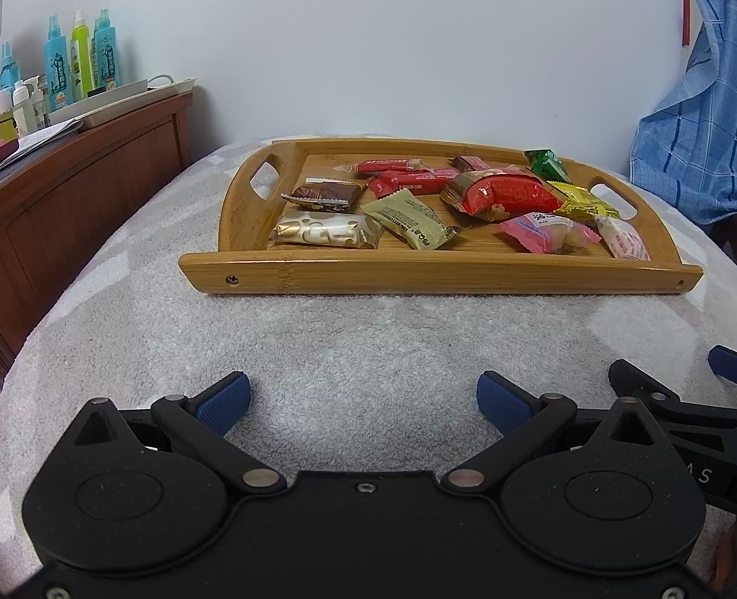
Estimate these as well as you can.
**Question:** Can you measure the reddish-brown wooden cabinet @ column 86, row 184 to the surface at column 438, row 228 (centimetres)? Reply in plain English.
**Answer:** The 3D distance between the reddish-brown wooden cabinet @ column 86, row 184 and the surface at column 438, row 228 comes to 36.9 cm.

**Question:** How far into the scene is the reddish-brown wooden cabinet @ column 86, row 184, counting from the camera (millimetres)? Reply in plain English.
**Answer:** Relative to the camera, the reddish-brown wooden cabinet @ column 86, row 184 sits at a depth of 277 mm.

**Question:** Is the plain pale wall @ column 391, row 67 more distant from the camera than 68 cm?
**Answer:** no

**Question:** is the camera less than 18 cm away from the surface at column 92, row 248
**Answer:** no

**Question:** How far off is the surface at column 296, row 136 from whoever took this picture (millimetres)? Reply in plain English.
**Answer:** The surface at column 296, row 136 sits 562 mm from the camera.

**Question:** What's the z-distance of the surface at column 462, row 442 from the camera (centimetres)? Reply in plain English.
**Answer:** Looking through the camera, the surface at column 462, row 442 is about 13.3 cm away.

